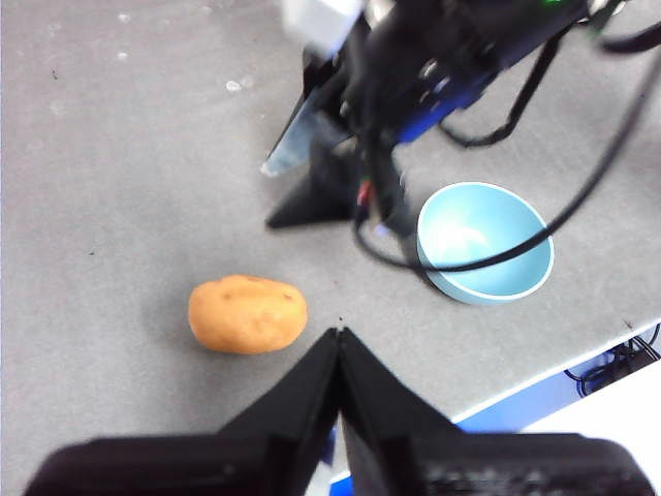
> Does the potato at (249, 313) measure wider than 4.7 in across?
no
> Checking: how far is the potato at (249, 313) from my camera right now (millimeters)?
That's 350 mm.
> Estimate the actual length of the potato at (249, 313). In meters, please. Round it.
Roughly 0.09 m.
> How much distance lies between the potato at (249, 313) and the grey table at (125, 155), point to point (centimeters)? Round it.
Just about 25 cm.
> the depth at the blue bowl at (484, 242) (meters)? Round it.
Depth: 0.46 m.
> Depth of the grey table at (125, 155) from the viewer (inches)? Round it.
Looks like 19 in.
